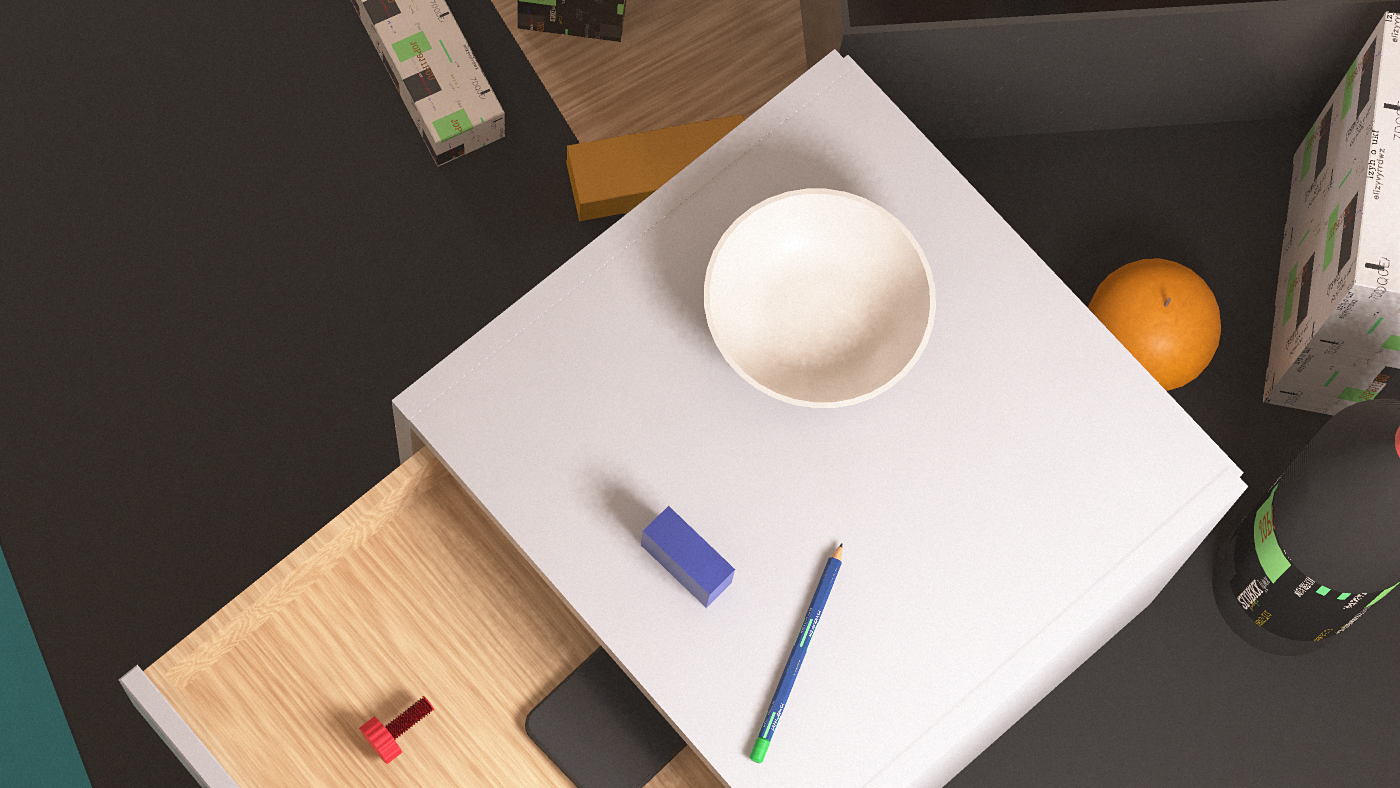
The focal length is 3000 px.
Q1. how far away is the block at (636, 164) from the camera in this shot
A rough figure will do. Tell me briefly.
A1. The depth is 1.8 meters.

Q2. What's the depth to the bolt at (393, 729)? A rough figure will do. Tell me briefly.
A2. The bolt at (393, 729) sits about 1.6 meters away.

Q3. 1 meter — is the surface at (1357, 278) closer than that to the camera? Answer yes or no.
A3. No.

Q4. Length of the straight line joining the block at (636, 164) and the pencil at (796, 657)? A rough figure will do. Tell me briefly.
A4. ~0.4 meters

